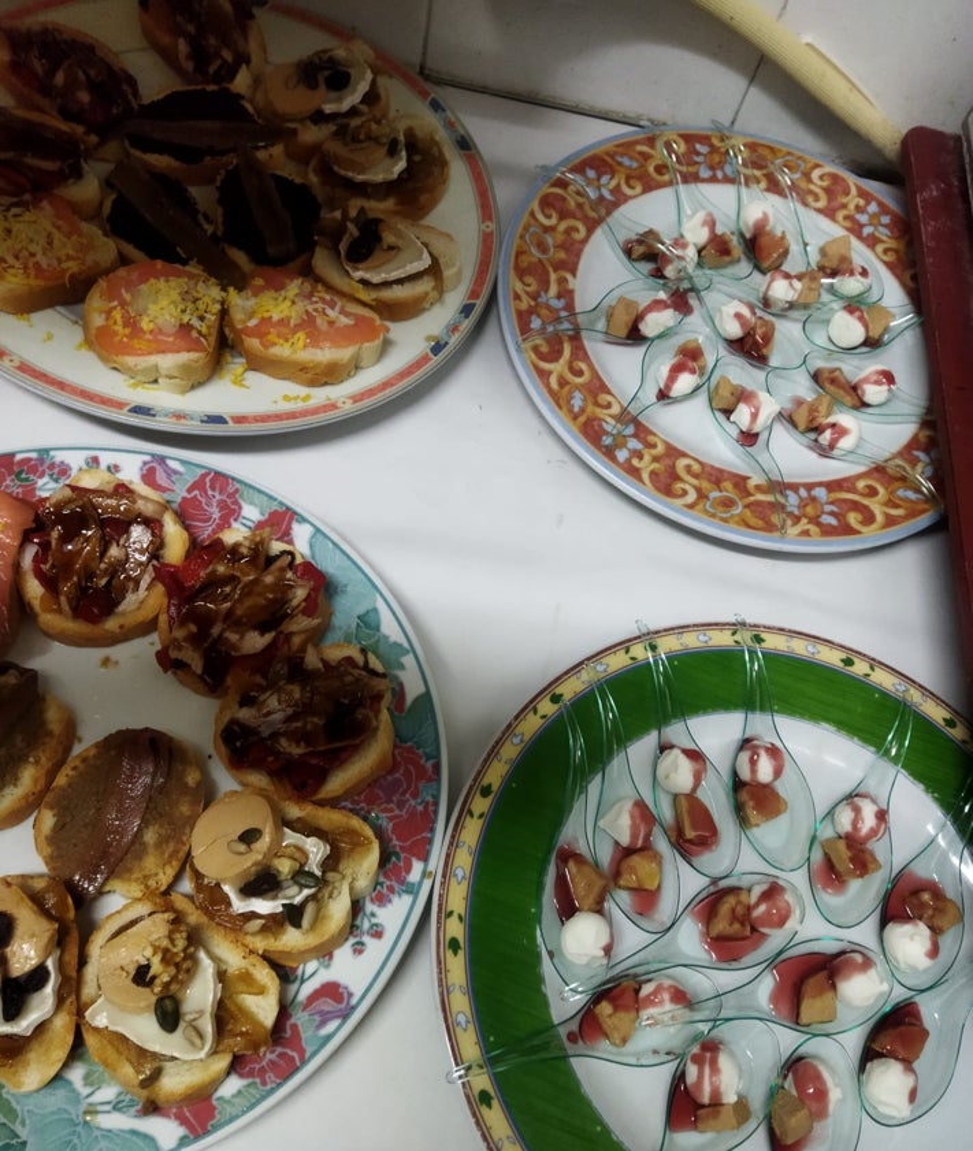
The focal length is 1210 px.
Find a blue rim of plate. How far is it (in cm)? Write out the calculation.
Position in the image: (579, 394)
Endpoints: (538, 177), (838, 550)
Apparent span = sqrt((838 - 538)^2 + (550 - 177)^2) = 479 px
Actual span: about 23.8 cm
Distance from the camera = focal length * actual span / apparent span = 1210 * 23.8 / 479 = 60.1 cm
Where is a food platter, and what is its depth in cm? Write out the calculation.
Position in the image: (687, 433)
Endpoints: (548, 170), (884, 539)
Apparent span = sqrt((884 - 548)^2 + (539 - 170)^2) = 499 px
Actual span: about 25.7 cm
Distance from the camera = focal length * actual span / apparent span = 1210 * 25.7 / 499 = 62.3 cm
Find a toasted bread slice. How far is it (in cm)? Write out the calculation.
Position in the image: (231, 1010)
Endpoints: (130, 1092), (229, 934)
Apparent span = sqrt((229 - 130)^2 + (1092 - 934)^2) = 186 px
Actual span: about 7.0 cm
Distance from the camera = focal length * actual span / apparent span = 1210 * 7.0 / 186 = 45.5 cm
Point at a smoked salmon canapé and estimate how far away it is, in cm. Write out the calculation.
Position in the image: (301, 329)
Endpoints: (227, 307), (381, 352)
Apparent span = sqrt((381 - 227)^2 + (352 - 307)^2) = 160 px
Actual span: about 7.6 cm
Distance from the camera = focal length * actual span / apparent span = 1210 * 7.6 / 160 = 57.5 cm
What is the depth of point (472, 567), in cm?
57.3
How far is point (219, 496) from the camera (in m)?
0.54
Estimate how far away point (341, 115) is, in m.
0.64
